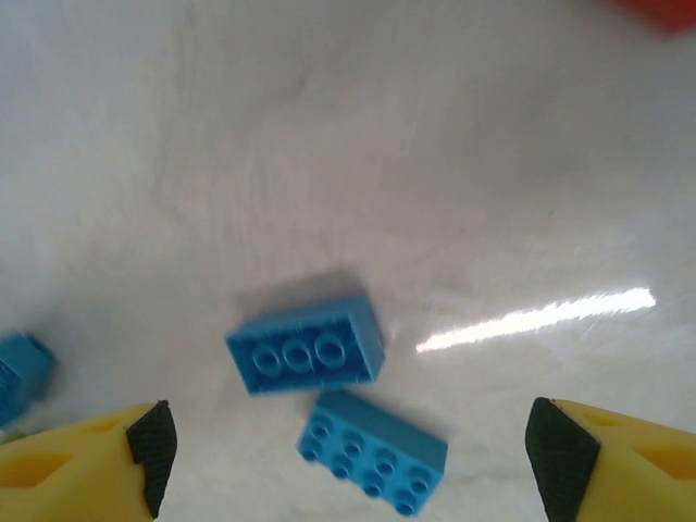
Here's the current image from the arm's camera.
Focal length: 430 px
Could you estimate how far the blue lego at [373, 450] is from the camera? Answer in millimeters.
189
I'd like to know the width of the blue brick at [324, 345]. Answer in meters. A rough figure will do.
0.03
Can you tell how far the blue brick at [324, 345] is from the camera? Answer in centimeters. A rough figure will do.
18
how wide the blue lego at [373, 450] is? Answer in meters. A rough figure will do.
0.03
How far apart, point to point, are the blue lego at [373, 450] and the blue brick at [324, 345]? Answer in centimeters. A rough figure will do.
5
